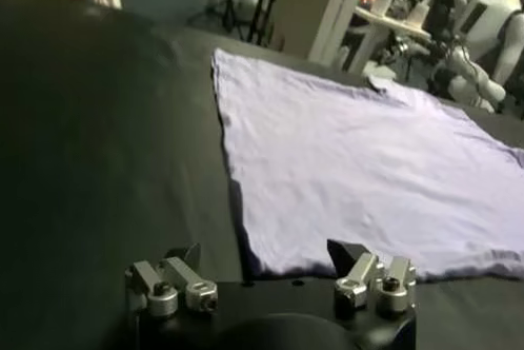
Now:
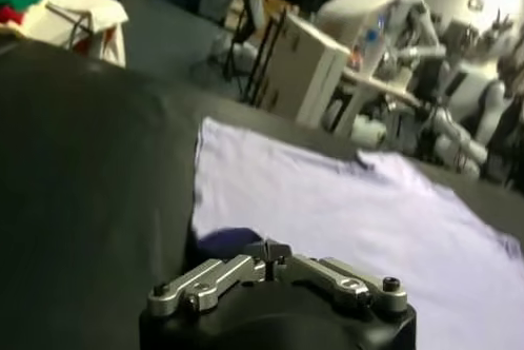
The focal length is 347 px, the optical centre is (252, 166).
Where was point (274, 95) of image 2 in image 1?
[279, 43]
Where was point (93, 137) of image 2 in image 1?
[101, 83]
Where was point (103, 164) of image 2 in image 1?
[116, 112]
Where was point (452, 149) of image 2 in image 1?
[468, 89]
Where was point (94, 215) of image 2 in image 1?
[113, 165]
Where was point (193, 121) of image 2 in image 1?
[205, 62]
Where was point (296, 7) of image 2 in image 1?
out of view
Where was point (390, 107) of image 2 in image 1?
[402, 48]
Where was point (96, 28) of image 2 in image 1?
out of view
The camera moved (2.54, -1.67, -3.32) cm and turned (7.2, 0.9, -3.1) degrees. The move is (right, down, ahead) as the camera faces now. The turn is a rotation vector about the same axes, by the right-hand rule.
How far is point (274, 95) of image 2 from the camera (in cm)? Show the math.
In image 1: (279, 43)
Lens distortion: small
With the camera's turn undone = (279, 43) rotated by (-7.2, -0.9, 3.1) degrees = (278, 92)
Shift in x = 278 - 274 = 4 px, too small to triangulate
Estimated depth ≈ 184.5 cm
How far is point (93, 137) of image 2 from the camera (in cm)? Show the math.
In image 1: (101, 83)
Lens distortion: small
With the camera's turn undone = (101, 83) rotated by (-7.2, -0.9, 3.1) degrees = (102, 120)
Shift in y = 120 - 137 = -17 px
Pixels from centre = 120 - 166 = -46 px
Depth = (focal length · move down - pixels from centre · move ahead) / shift = (347 · (-1.67) - (-46) · (-3.32)) / (-17) = (-579.49 - 152.72) / (-17) = -732.21 / (-17) = 43.1 cm
